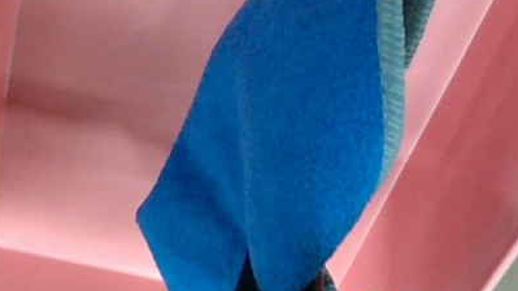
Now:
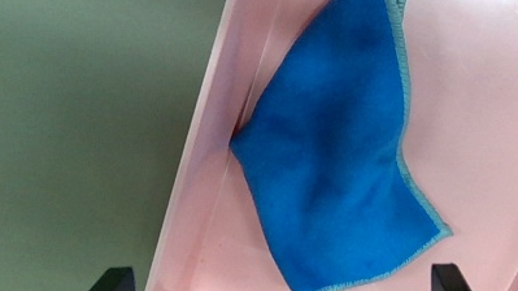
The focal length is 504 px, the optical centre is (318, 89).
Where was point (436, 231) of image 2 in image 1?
hidden
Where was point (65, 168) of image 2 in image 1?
out of view
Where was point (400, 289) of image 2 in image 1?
hidden
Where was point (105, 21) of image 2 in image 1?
out of view
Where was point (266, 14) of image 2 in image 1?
out of view
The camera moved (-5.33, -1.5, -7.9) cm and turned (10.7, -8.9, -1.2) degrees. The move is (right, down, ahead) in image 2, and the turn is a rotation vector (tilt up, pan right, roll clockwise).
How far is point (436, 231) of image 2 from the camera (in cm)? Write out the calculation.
In image 1: hidden, so can't triangulate
Depth by eye ≈ 34.3 cm
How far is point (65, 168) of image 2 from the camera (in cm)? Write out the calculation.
In image 1: out of view, so can't triangulate
Depth by eye ≈ 36.3 cm
